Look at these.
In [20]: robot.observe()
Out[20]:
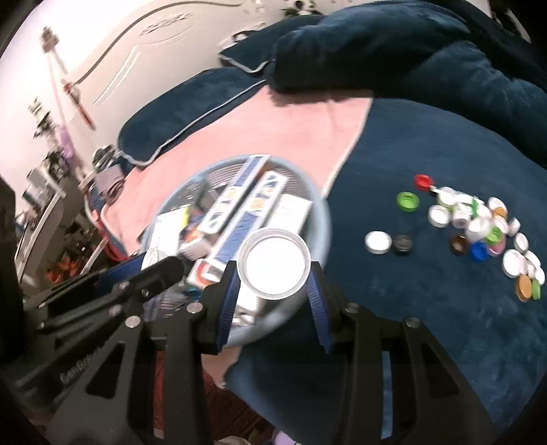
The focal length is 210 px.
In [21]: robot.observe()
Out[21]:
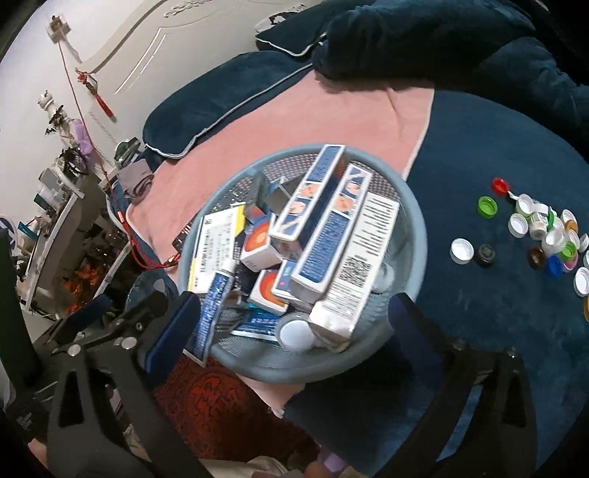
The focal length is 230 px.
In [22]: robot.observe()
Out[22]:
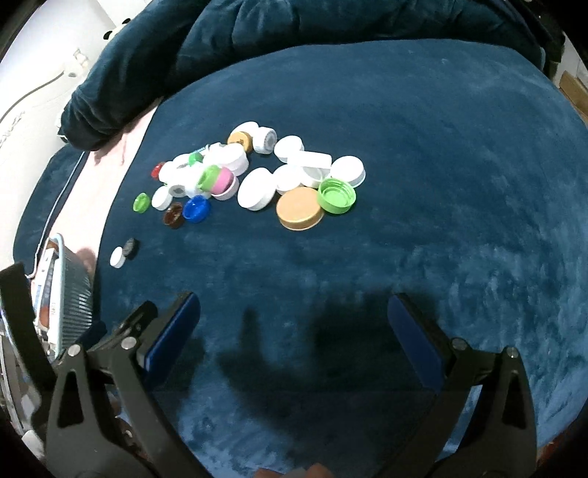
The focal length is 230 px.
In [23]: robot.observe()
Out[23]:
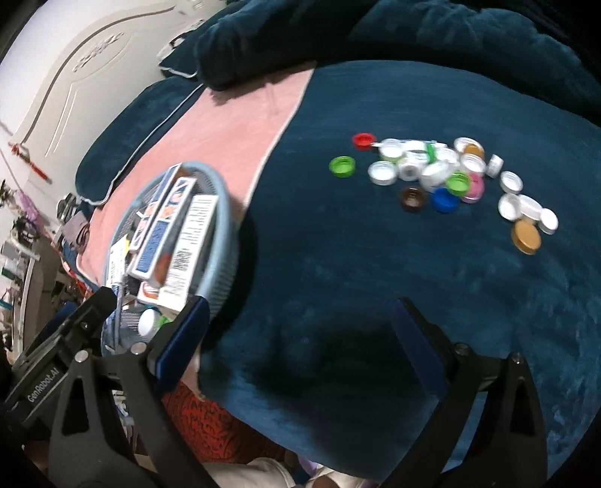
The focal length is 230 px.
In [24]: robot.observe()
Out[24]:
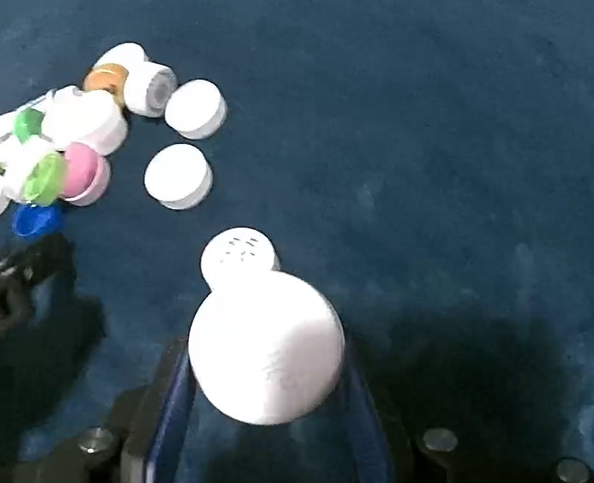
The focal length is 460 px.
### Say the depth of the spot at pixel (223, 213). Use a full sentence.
Seen from the camera, the spot at pixel (223, 213) lies at a depth of 188 mm.

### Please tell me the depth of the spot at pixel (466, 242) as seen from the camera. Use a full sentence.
The estimated depth of the spot at pixel (466, 242) from the camera is 154 mm.

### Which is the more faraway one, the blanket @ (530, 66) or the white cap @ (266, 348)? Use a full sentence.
Out of the blanket @ (530, 66) and the white cap @ (266, 348), the one further from the camera is the blanket.

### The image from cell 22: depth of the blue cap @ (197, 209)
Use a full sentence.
The camera sees the blue cap @ (197, 209) at a depth of 209 mm.

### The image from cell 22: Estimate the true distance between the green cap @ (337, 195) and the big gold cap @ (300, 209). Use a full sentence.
A straight line from the green cap @ (337, 195) to the big gold cap @ (300, 209) would be 30 mm long.

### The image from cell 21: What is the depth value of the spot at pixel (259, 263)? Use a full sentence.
The scene depth at the spot at pixel (259, 263) is 192 mm.

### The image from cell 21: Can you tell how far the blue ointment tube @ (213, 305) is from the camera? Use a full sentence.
Along the camera's viewing axis, the blue ointment tube @ (213, 305) is 166 mm out.

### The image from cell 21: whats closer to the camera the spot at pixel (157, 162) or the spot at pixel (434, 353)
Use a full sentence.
When the spot at pixel (157, 162) and the spot at pixel (434, 353) are compared by distance to the camera, the closer is the spot at pixel (434, 353).

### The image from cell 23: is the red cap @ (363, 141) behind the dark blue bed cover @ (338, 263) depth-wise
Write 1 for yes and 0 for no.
1

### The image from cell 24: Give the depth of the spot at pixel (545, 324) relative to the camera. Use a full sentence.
From where the picture was taken, the spot at pixel (545, 324) is about 136 mm away.

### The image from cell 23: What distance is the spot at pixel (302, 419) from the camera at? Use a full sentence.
From where the picture was taken, the spot at pixel (302, 419) is about 160 mm away.

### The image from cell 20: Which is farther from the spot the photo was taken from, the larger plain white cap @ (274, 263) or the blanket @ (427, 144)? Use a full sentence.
For the larger plain white cap @ (274, 263) versus the blanket @ (427, 144), the deeper object is the blanket.

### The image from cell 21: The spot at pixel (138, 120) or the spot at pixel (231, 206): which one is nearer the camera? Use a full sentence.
Comparing how far the spot at pixel (138, 120) and the spot at pixel (231, 206) are from the camera, the nearer is the spot at pixel (231, 206).

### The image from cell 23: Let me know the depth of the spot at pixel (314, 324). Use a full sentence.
The z-distance from the camera to the spot at pixel (314, 324) is 200 mm.

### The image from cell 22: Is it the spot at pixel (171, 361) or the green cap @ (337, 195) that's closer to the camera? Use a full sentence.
Between the green cap @ (337, 195) and the spot at pixel (171, 361), the nearer to the camera turns out to be the spot at pixel (171, 361).

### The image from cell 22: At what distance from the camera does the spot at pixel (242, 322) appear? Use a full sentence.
The camera sees the spot at pixel (242, 322) at a depth of 155 mm.

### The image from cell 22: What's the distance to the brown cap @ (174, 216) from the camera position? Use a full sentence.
The brown cap @ (174, 216) is at a depth of 224 mm.

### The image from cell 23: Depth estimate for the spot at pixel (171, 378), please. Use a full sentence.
From where the picture was taken, the spot at pixel (171, 378) is about 64 mm away.

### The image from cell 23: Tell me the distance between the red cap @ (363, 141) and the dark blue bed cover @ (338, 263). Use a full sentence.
A string stretched from the red cap @ (363, 141) to the dark blue bed cover @ (338, 263) would measure 171 mm.

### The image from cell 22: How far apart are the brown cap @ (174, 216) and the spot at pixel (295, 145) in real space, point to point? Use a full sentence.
A string stretched from the brown cap @ (174, 216) to the spot at pixel (295, 145) would measure 149 mm.

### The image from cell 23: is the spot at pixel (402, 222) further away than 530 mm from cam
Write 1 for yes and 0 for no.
0

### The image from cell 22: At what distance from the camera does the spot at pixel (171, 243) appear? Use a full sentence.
The camera is separated from the spot at pixel (171, 243) by 214 mm.

